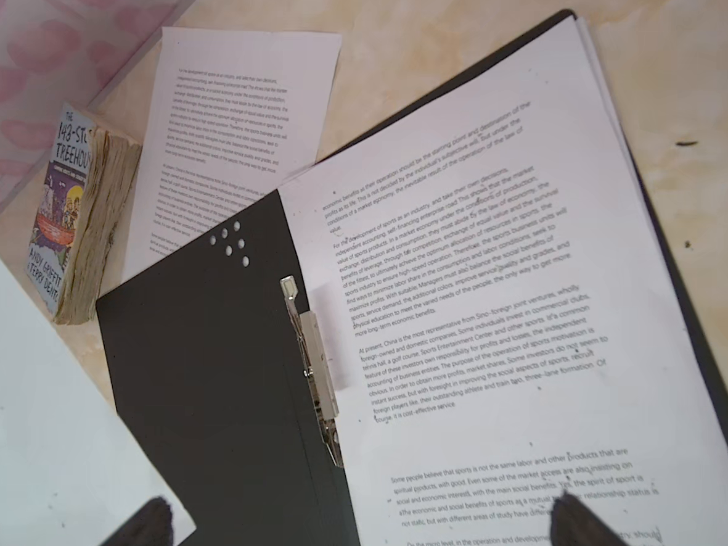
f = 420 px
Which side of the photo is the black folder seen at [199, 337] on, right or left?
Left

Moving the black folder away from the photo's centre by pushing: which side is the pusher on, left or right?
Right

